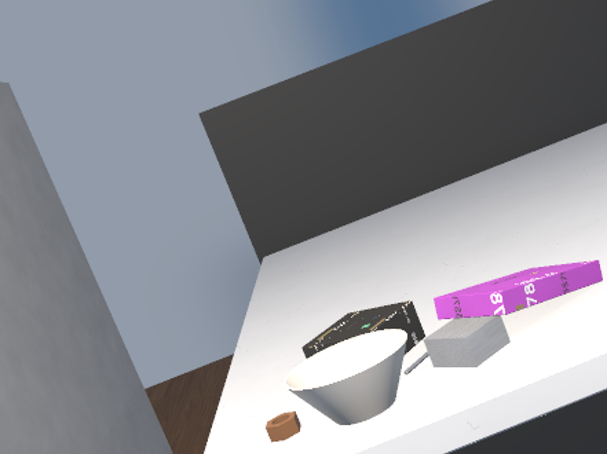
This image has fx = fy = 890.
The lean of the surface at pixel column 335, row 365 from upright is 31°.
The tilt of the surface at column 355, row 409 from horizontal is 59°.
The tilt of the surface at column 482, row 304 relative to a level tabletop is 78°.
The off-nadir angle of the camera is 84°.
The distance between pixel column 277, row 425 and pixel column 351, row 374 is 10.0 centimetres.
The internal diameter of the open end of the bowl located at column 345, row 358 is 10.4 centimetres.
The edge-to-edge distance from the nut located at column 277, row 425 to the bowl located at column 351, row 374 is 2.1 centimetres.
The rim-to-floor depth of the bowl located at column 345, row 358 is 4.4 centimetres.
